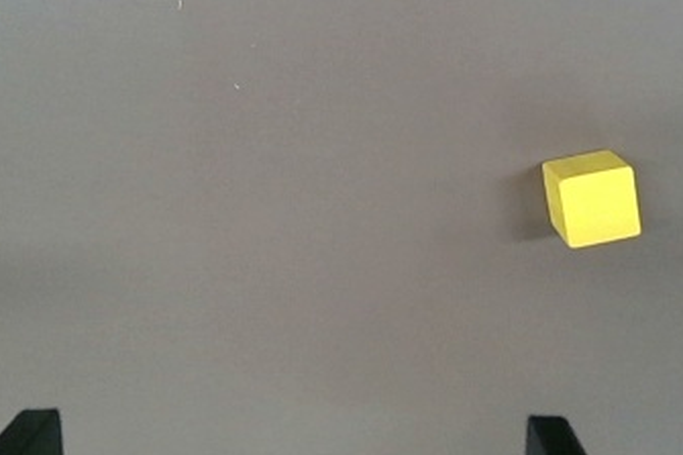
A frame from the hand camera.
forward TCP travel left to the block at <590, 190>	13.9 in
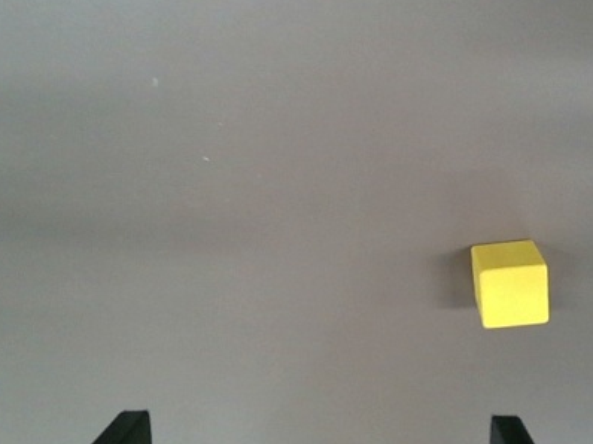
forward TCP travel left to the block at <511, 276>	10.2 in
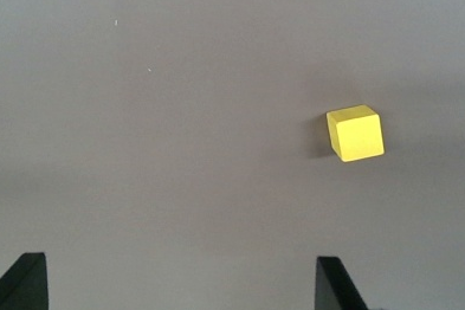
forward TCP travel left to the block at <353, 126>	13.9 in
